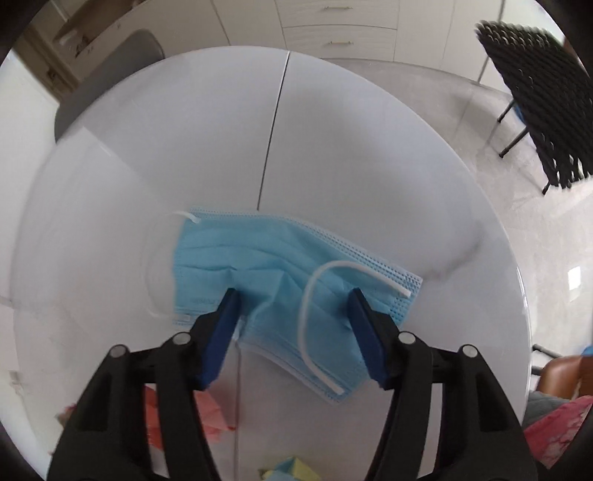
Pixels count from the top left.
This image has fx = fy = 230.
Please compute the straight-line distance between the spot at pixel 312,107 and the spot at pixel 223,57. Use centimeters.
19.8 cm.
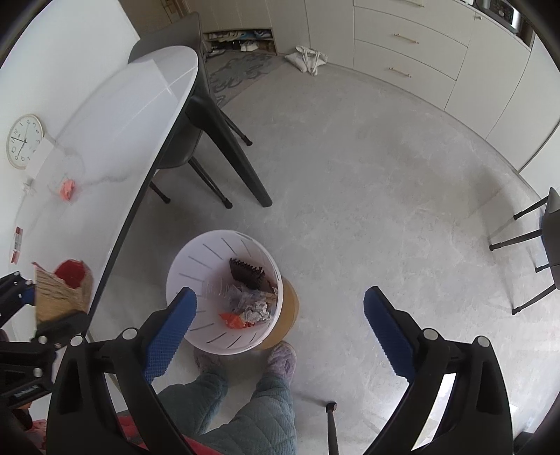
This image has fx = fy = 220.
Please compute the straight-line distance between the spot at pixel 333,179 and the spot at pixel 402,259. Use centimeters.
50.8 cm.
